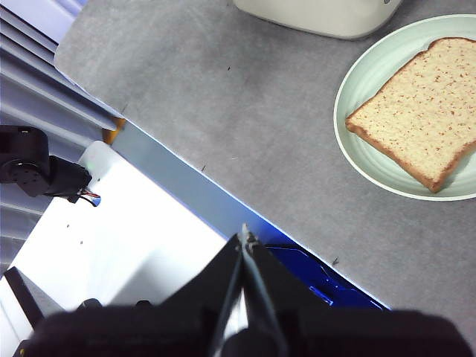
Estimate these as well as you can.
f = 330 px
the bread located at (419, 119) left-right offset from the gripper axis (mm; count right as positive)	173
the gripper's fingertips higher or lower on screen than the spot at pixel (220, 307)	higher
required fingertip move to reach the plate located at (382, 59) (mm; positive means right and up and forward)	[155, 59, 282]
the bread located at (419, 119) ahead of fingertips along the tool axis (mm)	215
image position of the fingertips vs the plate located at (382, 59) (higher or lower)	lower
